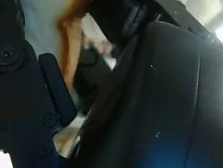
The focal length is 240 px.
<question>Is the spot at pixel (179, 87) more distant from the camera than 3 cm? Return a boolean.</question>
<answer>True</answer>
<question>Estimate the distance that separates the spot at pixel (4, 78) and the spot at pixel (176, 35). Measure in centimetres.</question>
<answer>Roughly 5.4 cm.</answer>
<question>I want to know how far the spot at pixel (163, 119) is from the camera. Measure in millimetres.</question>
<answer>Roughly 60 mm.</answer>
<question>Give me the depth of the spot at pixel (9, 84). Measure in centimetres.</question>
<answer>Roughly 7.1 cm.</answer>
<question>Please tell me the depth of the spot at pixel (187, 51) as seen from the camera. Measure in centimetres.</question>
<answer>Roughly 7.4 cm.</answer>
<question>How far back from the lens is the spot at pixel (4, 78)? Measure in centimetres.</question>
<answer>Roughly 7.1 cm.</answer>
